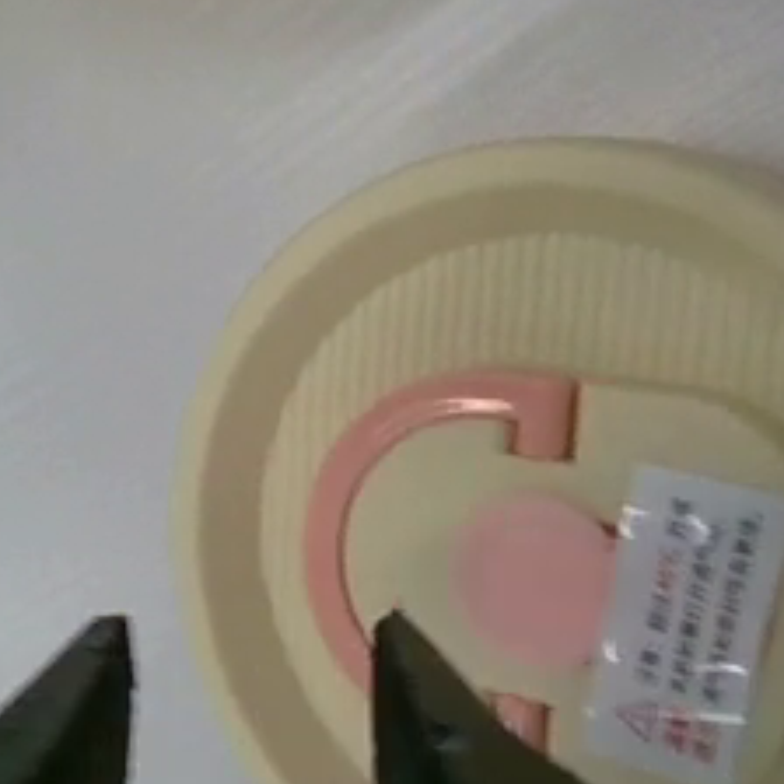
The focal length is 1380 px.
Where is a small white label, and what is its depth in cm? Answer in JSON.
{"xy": [705, 544], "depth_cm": 17.0}
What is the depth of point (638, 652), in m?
0.176
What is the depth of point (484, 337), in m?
0.187
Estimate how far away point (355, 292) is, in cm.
19.5
